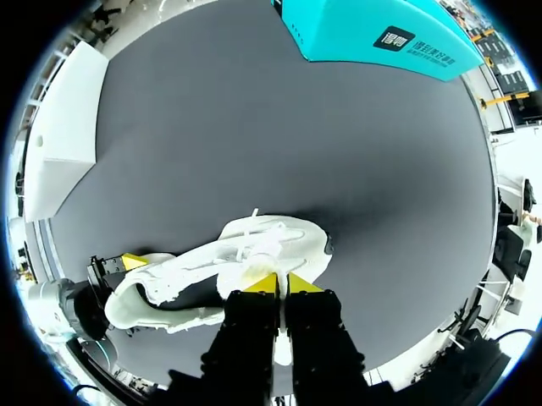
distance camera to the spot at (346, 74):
20.2 centimeters.
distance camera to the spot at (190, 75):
18.4 centimeters.
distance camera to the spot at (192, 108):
19.2 centimeters.
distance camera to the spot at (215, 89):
19.2 centimeters.
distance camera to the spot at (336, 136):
21.2 centimeters.
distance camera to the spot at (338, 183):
21.9 centimeters.
